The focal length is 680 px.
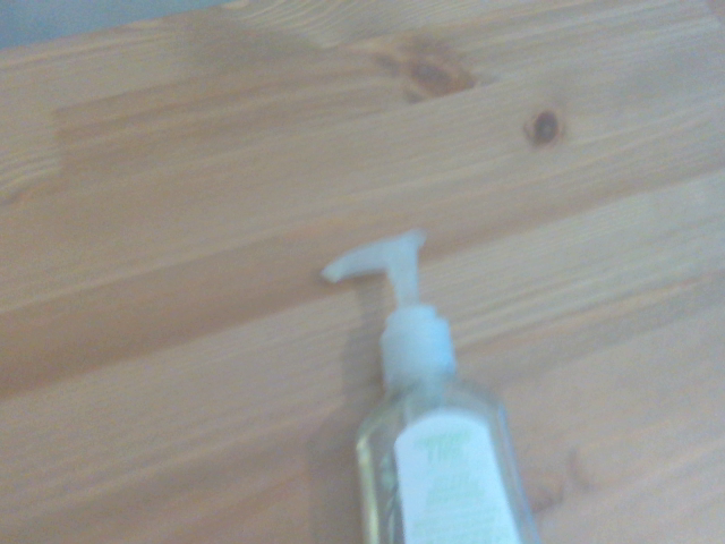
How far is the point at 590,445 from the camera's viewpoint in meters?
0.273

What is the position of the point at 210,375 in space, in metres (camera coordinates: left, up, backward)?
(0.059, -0.038, -0.270)

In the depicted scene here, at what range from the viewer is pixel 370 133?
0.330 metres

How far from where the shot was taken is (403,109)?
0.339 m

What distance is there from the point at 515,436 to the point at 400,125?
0.514 ft

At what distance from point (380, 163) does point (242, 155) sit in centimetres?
6.4

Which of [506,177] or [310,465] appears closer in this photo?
[310,465]

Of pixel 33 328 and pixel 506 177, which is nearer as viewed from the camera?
pixel 33 328

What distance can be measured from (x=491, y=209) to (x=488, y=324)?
0.190ft

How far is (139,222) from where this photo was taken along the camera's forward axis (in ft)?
0.974

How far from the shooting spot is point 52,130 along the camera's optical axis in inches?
12.35

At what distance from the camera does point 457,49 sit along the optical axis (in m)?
0.361

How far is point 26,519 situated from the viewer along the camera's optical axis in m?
0.241

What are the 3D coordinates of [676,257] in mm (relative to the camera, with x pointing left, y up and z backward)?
(-145, 10, -315)

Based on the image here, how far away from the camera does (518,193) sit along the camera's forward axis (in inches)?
12.65

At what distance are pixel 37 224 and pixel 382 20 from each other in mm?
201

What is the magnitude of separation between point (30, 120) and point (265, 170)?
0.358ft

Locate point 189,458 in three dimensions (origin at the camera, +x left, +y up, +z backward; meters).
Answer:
(0.063, -0.066, -0.256)

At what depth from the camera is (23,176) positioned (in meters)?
0.302

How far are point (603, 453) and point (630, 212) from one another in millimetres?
117
